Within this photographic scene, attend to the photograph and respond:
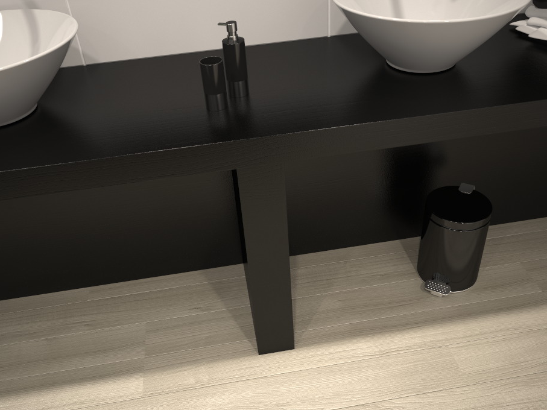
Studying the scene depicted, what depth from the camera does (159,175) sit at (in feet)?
4.46

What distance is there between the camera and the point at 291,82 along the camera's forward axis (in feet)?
5.24

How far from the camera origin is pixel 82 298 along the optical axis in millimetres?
2109

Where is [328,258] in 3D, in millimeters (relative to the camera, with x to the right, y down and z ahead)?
(226, 222, 2209)

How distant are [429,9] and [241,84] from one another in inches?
27.7

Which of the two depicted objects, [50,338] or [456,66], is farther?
[50,338]

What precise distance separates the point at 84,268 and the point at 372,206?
1.17 meters

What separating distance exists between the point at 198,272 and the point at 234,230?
0.25 meters

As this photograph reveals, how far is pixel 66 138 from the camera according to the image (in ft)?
4.60

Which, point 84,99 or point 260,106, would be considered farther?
point 84,99

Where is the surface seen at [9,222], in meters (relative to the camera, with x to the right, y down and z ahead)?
(-0.95, 0.06, 1.92)

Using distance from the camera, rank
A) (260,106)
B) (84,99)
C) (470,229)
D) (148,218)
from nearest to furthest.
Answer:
(260,106) < (84,99) < (470,229) < (148,218)

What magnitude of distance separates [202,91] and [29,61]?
1.59 ft

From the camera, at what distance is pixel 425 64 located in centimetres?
153

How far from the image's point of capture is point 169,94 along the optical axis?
5.20 ft

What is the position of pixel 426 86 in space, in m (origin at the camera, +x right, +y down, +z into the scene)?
(0.44, -0.34, 1.52)

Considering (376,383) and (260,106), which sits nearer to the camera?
(260,106)

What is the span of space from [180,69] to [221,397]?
1.07 meters

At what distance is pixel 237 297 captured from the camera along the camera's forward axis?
6.77 ft

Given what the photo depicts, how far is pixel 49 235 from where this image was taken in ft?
6.50

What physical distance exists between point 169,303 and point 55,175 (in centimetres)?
89

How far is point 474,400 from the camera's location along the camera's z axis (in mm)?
1662

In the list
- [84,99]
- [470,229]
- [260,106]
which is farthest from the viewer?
[470,229]
